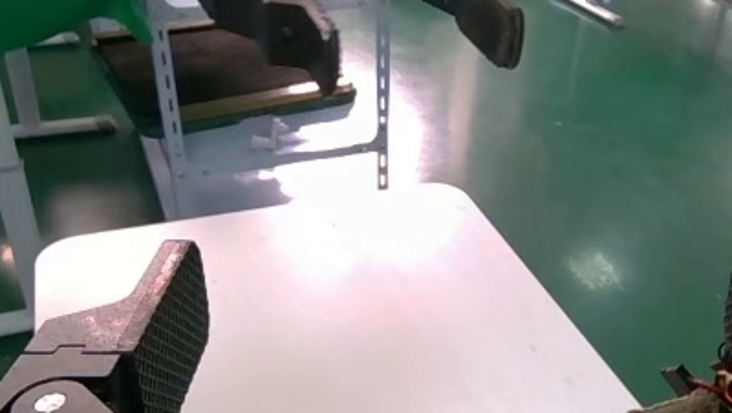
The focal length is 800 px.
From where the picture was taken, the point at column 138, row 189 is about 8 ft away.
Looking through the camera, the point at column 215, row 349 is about 3 ft away.
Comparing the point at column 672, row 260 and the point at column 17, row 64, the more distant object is the point at column 17, row 64.
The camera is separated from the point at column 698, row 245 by 7 ft.
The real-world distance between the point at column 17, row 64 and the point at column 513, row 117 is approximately 5 ft.
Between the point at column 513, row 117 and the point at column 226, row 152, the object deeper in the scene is the point at column 513, row 117.
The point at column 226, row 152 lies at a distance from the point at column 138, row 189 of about 2 ft.
